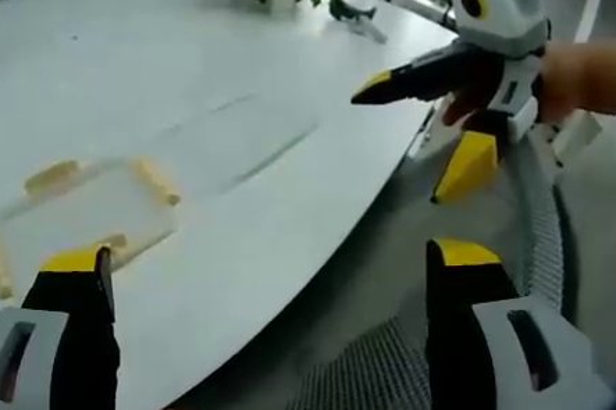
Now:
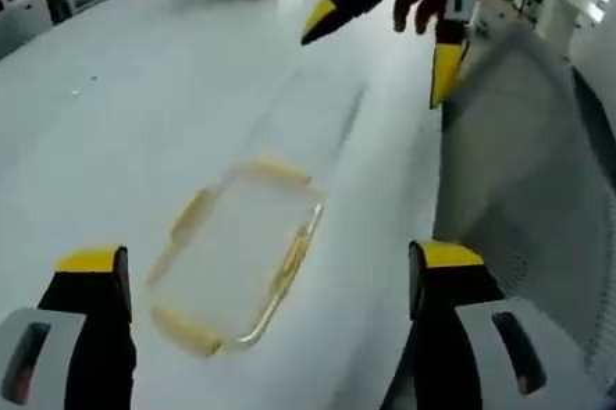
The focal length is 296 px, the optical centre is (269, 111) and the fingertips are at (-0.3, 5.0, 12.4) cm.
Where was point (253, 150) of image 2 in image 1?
[145, 152]
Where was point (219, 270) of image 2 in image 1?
[47, 237]
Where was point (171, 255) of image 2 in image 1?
[26, 205]
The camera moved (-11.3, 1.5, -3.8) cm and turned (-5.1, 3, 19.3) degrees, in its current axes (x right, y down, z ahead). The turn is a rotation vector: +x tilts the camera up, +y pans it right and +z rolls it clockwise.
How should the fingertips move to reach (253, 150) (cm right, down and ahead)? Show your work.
Same point in image 1: (145, 152)
Lens distortion: small
Without the rotation = (145, 152) rotated by (5.1, -3, -19.3) degrees = (145, 168)
Parallax in x = 145 - 253 = -108 px
Pixels from centre = 145 - 269 = -124 px
Depth = (focal length * move right - pixels from centre * move ahead) / parallax = (296 * (-11.3) - (-124) * (-3.8)) / (-108) = (-3344.8 - 471.2) / (-108) = -3816 / (-108) = 35.3 cm
Right of the camera = (x - centre x) * depth / focal length = (253 - 269) * 35.3 / 296 = -1.9 cm
Down from the camera = (y - centre y) * depth / focal length = (150 - 111) * 35.3 / 296 = 4.7 cm
Offset = (right, down, depth) - fingertips = (-1.9, 4.7, 35.3) - (-0.3, 5.0, 12.4) = (-1.6, -0.3, 22.9) cm
Between the fingers? no
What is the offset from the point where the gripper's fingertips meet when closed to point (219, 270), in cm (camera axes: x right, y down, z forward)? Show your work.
Same point in image 1: (47, 237)
Lens distortion: too large to triangulate
Estimated depth ~ 22.8 cm
Right of the camera ~ -4.4 cm
Down from the camera ~ 13.8 cm
Offset = (right, down, depth) - fingertips = (-4.4, 13.8, 22.8) - (-0.3, 5.0, 12.4) = (-4.1, 8.8, 10.4) cm
Between the fingers? no
